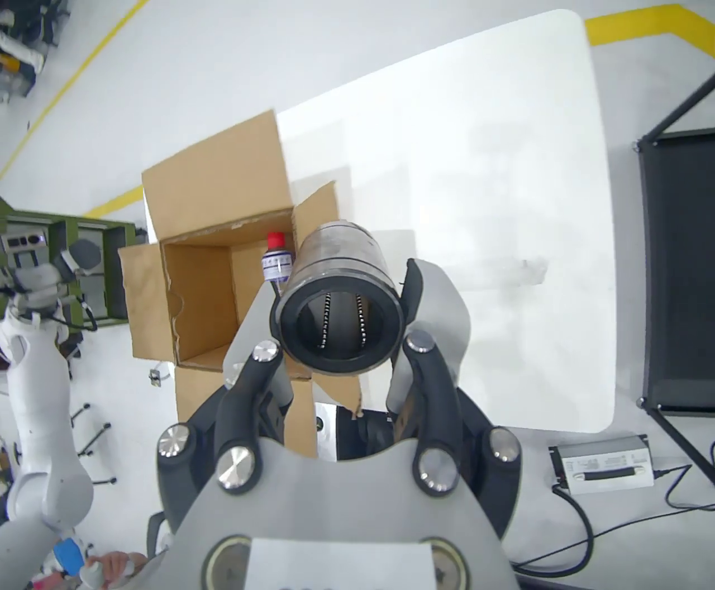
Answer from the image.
Q: Is the camera more than 55 cm away from the spot at (608,364)?
A: no
Q: Please tell me the depth of the hollow metal cylinder at pixel (335,263) as seen from the camera. Measure in centimetres. Leave out the unit.
A: 9.6
Q: Checking: how far is the spot at (448,104) from the hollow metal cylinder at pixel (335,263) (centimetres)? Leave out the unit.
A: 43.5
Q: From this vantage point, how far off is the spot at (448,104) (centimetres)? Leave out the unit.
A: 39.5
Q: The spot at (188,120) vs the spot at (521,211): is the first one nearer the camera?
A: no
Q: the spot at (277,193) vs the spot at (361,161), which is further away
A: spot at (361,161)
Q: Between the spot at (521,211) and the spot at (608,364), how far is it (centimetres)? Leave out the unit.
A: 24.6
